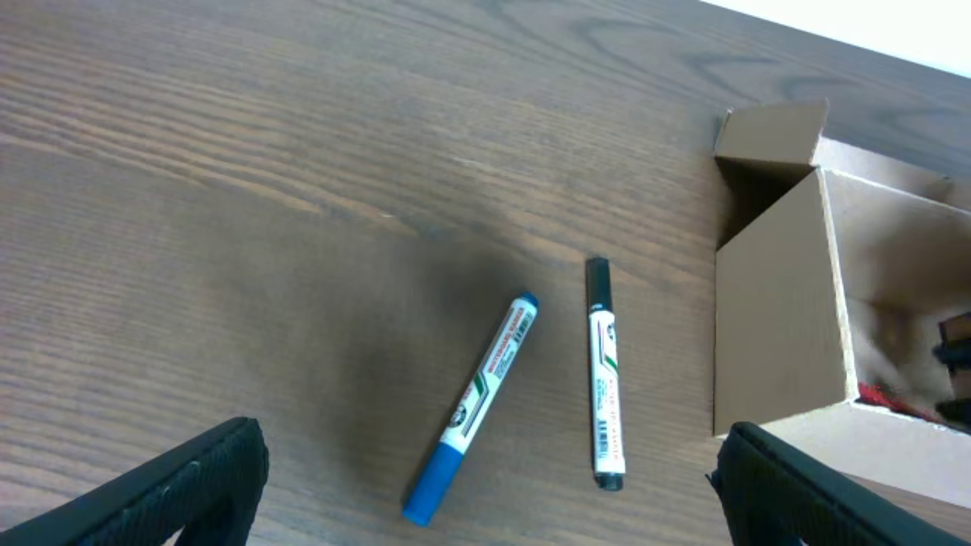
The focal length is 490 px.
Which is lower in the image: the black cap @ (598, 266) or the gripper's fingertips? the gripper's fingertips
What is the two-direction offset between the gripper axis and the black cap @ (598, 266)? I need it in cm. right by 7.2, down by 6.5
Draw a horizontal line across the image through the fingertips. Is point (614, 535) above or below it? below
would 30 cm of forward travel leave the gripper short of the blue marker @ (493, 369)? no
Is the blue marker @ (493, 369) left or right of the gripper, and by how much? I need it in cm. right by 0.3
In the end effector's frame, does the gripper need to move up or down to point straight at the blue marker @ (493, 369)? down
